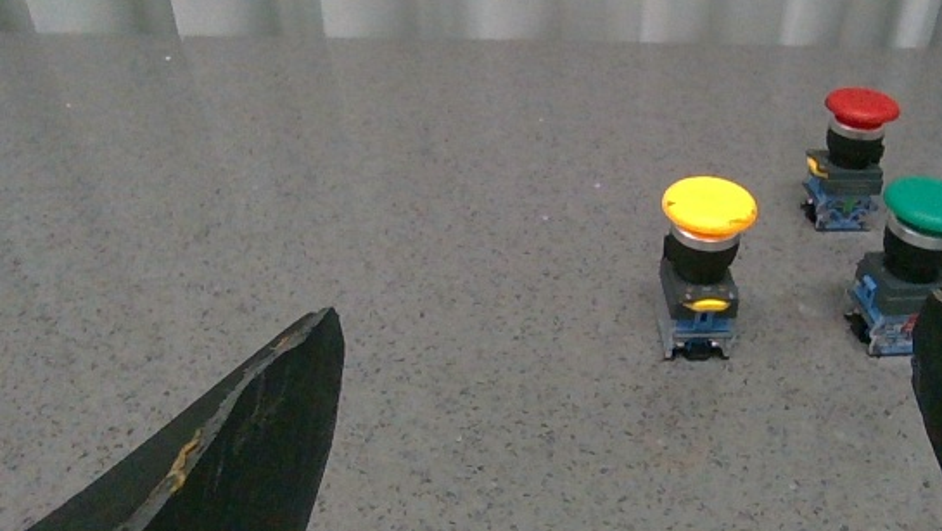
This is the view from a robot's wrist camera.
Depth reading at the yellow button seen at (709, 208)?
~0.279 m.
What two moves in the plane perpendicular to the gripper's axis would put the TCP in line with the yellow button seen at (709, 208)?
0.053 m right, 0.082 m down.
